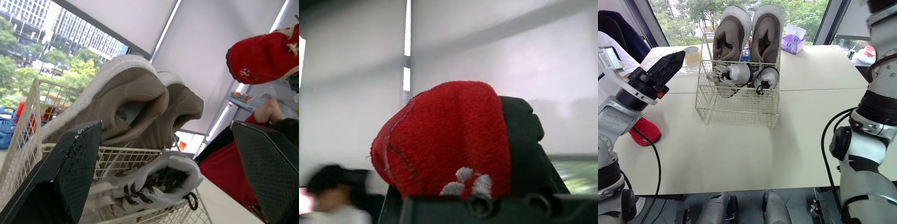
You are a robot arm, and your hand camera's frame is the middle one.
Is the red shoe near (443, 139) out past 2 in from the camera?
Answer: Yes
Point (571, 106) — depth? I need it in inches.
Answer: I'd estimate 29.3 in.
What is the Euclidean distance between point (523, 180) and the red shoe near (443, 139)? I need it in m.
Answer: I'd say 0.038 m.
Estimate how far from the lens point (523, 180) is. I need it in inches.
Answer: 2.9 in.
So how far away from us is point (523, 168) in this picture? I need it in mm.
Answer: Around 74 mm.
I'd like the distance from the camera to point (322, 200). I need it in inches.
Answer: 34.7 in or so.
